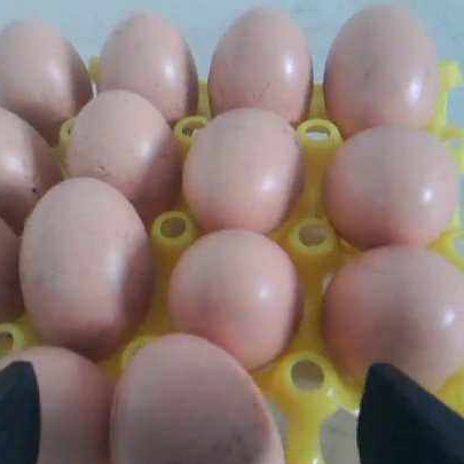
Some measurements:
- Work out how much the end effector should move sideways and vertically to point at the speckled egg at [195, 440]. [m]
- 0.002 m left, then 0.015 m down
- In the approach direction, what's the distance between the fingertips and the speckled egg at [195, 440], in m?
- 0.006 m
